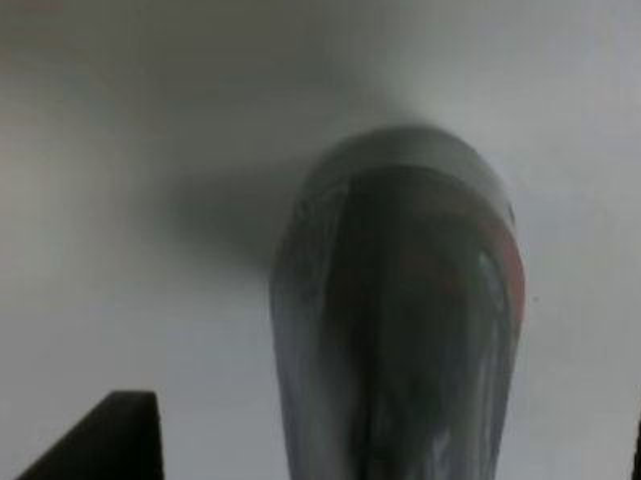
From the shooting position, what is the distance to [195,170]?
0.686 ft

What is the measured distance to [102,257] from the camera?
219 millimetres

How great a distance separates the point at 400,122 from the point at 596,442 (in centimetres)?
8.9

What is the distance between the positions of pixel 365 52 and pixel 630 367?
0.092m

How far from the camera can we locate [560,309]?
21.4 centimetres

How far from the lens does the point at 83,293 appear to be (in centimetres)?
22.3

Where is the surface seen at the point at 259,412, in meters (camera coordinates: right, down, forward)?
(-0.014, 0.040, 0.232)

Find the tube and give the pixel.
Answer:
[400, 312]

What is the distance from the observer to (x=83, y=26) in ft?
0.653

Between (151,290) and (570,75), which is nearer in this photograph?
(570,75)

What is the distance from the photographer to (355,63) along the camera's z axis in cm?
19.7

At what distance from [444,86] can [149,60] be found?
60 millimetres

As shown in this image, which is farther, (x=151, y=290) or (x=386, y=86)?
(x=151, y=290)

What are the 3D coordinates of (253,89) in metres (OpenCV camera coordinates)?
(-0.014, -0.031, 0.201)

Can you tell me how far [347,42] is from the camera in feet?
0.641

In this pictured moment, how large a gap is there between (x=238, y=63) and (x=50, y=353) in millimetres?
82

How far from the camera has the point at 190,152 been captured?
20.7 cm
